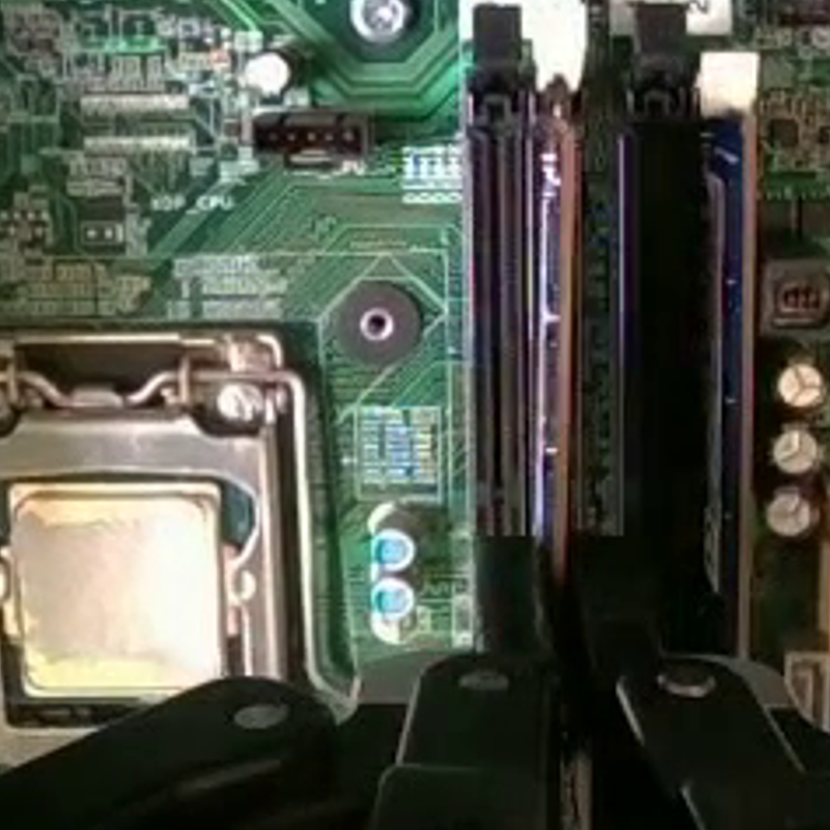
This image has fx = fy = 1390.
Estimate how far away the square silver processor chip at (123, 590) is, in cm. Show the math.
Physical size ≈ 3.0 cm
Endpoints: (15, 590), (222, 590)
Size in the image = 222 − 15 = 207 px
Distance = focal length × physical size ÷ size in the image = 1390 × 3.0 ÷ 207 = 20.1 cm
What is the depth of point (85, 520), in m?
0.196
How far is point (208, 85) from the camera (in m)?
0.192
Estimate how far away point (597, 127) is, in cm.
18.1
